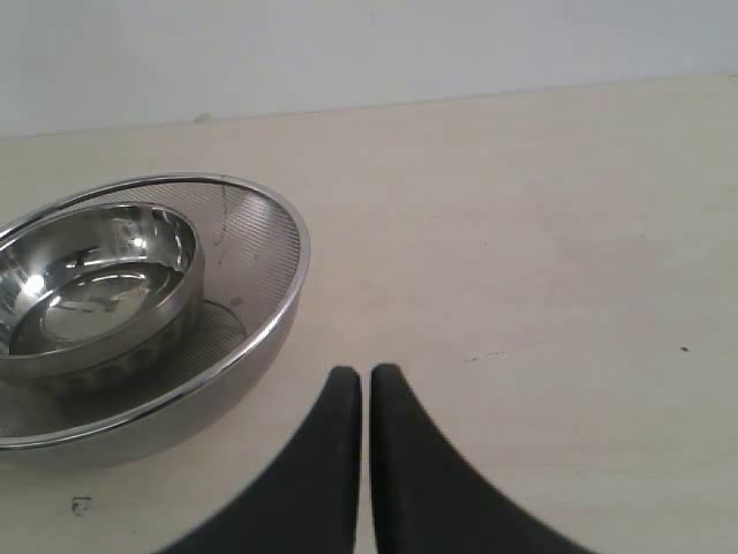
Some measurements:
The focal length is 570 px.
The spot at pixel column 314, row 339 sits 14.6 inches from the camera.
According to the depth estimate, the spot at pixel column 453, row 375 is 13.3 inches from the camera.
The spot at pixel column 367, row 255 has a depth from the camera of 17.3 inches.
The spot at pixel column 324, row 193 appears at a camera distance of 20.7 inches.
